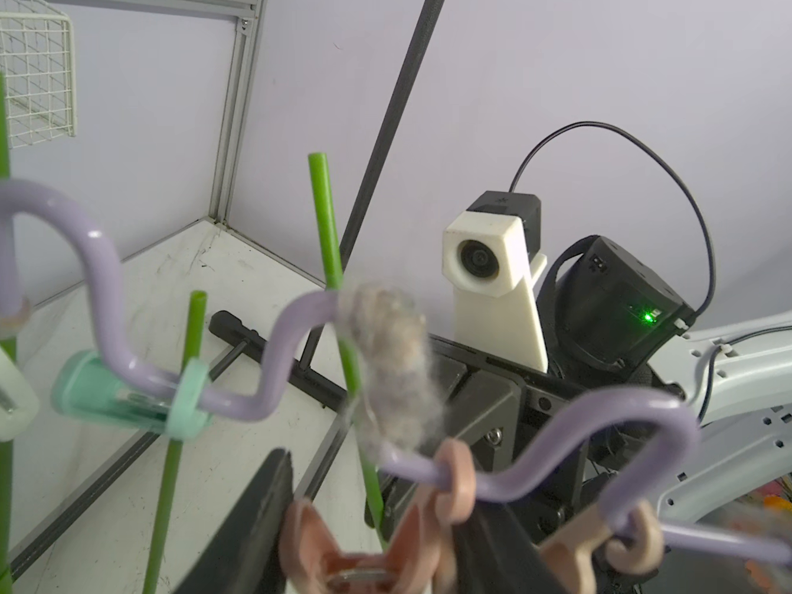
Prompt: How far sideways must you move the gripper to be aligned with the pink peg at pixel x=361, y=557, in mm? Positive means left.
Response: +3

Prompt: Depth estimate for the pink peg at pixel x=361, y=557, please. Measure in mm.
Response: 80

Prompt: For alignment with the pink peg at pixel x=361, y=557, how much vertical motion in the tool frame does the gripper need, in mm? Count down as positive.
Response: +1

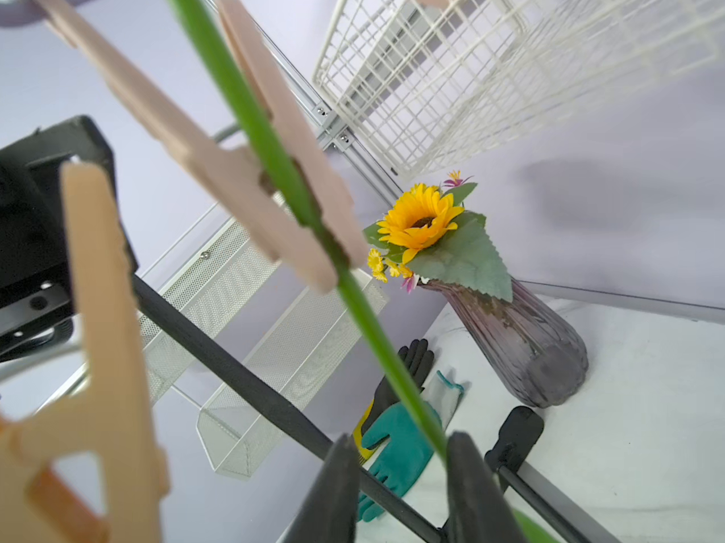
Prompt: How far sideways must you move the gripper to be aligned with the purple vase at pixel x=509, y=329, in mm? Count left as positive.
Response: -115

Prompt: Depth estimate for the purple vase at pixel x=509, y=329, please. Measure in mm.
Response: 407

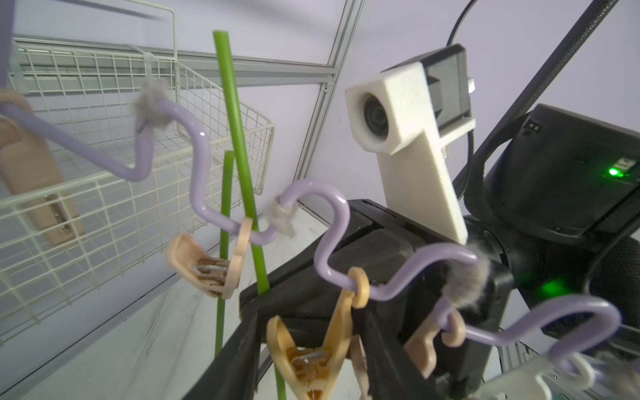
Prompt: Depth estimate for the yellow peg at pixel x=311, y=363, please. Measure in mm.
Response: 92

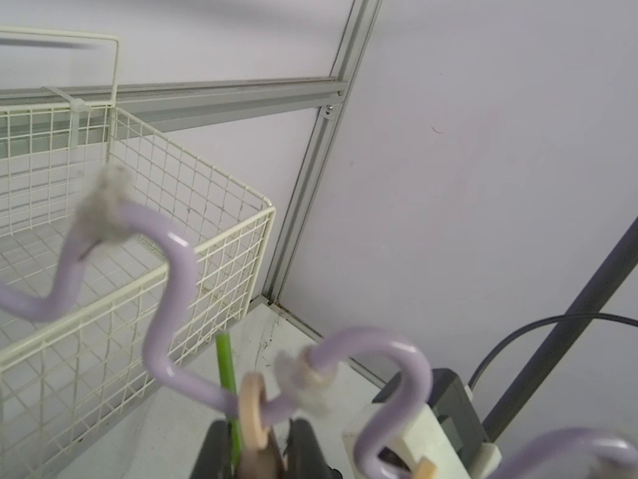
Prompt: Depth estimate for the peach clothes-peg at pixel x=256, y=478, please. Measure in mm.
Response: 76

